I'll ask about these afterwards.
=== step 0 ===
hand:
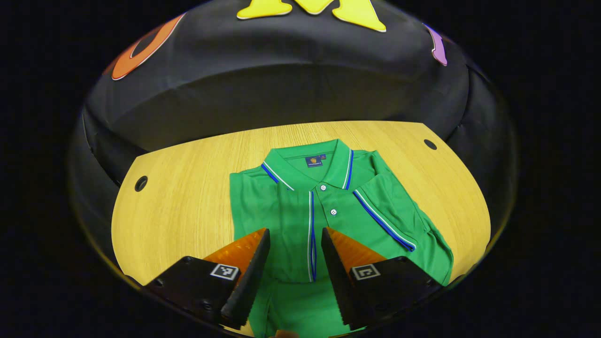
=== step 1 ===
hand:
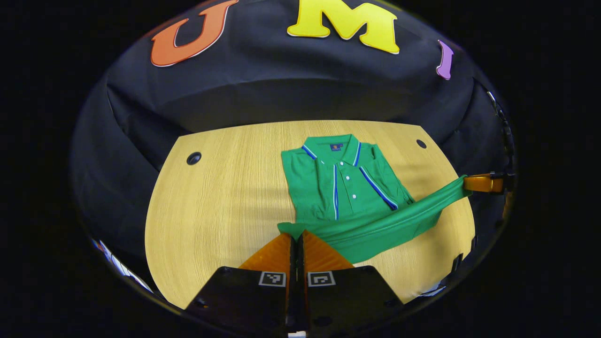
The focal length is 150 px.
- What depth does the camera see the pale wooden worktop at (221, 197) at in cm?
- 28.5cm.
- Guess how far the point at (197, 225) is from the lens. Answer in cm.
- 23.9cm.
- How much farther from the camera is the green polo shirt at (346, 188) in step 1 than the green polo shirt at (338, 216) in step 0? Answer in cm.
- 10.5cm.
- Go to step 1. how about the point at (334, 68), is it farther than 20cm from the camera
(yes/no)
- Yes.
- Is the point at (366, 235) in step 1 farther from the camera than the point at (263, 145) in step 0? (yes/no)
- No.
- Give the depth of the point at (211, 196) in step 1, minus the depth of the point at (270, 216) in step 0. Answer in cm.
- 8.5cm.
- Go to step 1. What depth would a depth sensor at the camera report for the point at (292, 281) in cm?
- 6.5cm.
